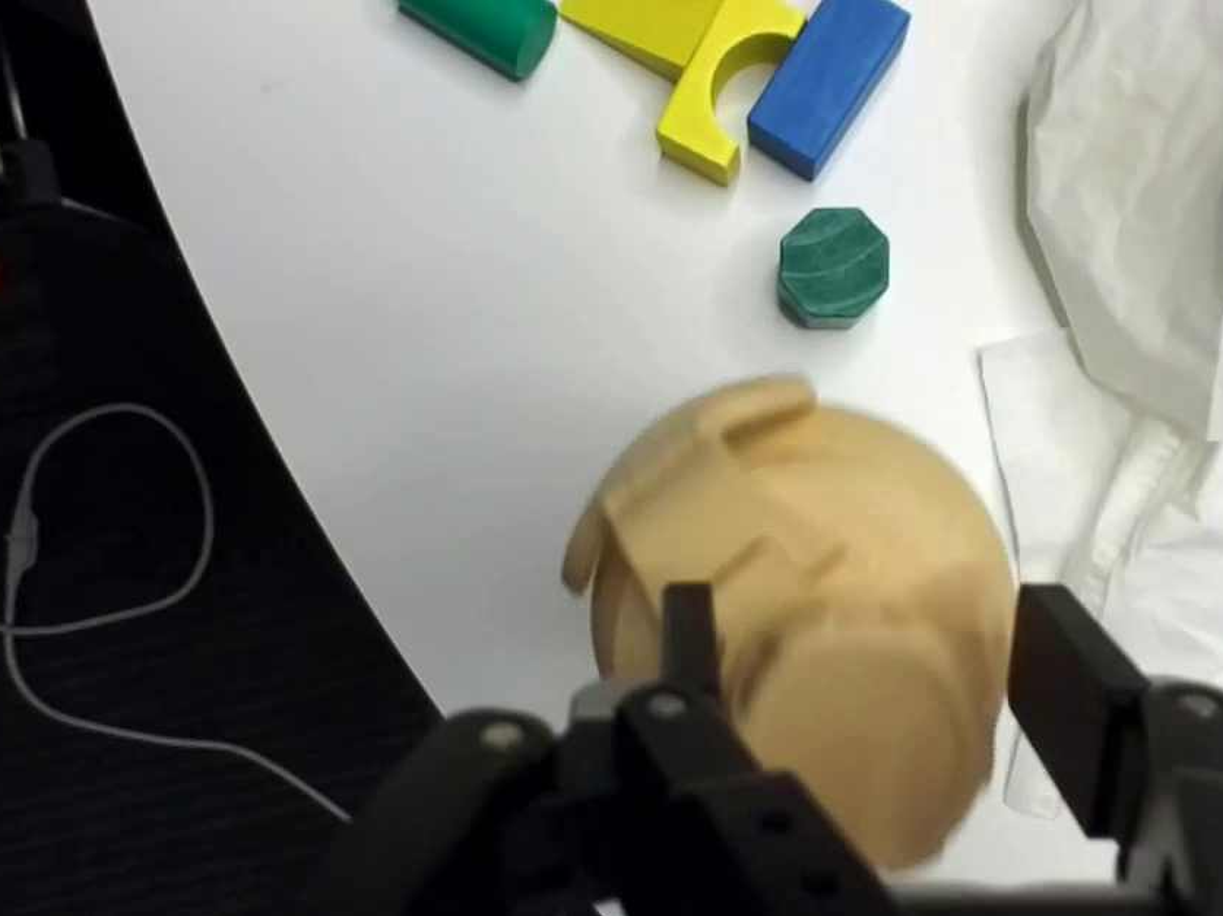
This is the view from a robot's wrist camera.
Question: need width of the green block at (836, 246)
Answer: approx. 0.039 meters

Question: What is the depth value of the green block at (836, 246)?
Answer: approx. 0.384 meters

